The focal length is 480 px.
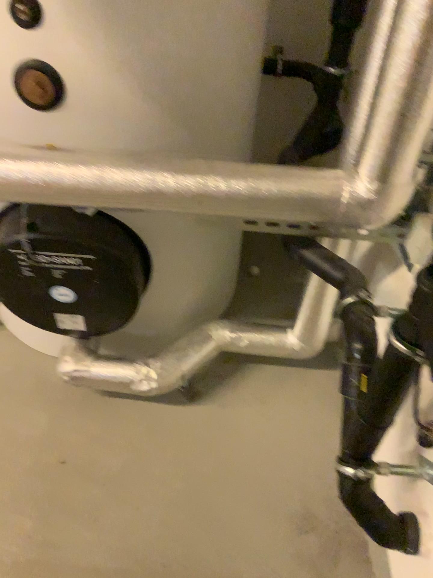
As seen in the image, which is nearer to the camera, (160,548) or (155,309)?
(160,548)

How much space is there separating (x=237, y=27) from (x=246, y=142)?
31 cm

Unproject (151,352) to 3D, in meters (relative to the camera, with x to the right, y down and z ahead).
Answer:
(-0.21, 0.22, 1.56)

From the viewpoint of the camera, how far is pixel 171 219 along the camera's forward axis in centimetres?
134

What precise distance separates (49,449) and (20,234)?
2.05 ft

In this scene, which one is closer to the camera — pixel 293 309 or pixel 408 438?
pixel 408 438

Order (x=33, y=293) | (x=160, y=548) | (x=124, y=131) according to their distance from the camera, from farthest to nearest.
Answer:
(x=33, y=293), (x=160, y=548), (x=124, y=131)

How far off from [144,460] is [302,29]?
5.68 feet

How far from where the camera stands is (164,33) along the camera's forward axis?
38.9 inches

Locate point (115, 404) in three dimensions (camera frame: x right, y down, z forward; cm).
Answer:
(-31, 37, 148)

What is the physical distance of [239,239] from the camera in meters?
1.80

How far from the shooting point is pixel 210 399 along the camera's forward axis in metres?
1.52

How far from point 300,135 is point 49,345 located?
39.7 inches

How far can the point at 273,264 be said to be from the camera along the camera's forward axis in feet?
6.61

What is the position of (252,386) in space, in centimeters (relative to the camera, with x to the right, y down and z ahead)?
(12, 34, 157)

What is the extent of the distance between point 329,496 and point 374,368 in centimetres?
65

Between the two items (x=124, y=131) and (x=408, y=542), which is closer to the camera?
(x=408, y=542)

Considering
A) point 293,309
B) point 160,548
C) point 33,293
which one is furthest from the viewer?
point 293,309

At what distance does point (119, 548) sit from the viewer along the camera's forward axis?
1.18 m

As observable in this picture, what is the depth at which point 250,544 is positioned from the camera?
3.97 feet

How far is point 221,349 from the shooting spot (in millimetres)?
1520

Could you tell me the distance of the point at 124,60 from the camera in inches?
38.8

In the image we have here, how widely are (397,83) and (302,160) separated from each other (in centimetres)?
84
